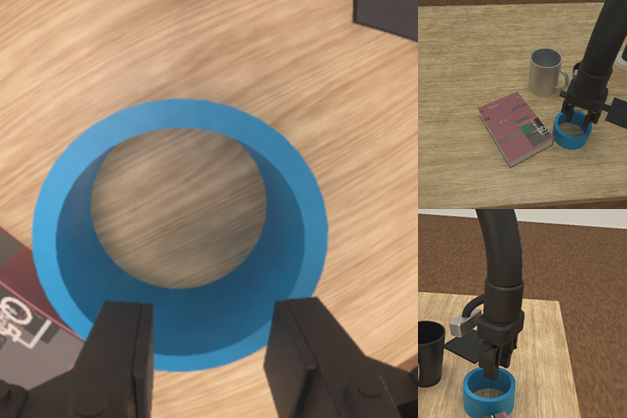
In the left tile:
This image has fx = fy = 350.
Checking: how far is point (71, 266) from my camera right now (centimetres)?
11.1 cm.
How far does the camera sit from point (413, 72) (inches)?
5.5 in.
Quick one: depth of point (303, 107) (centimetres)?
14.1 cm.
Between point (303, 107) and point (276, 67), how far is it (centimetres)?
2.1 cm.
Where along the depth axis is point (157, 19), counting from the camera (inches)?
4.9 in.
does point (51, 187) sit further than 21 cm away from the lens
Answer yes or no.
No.
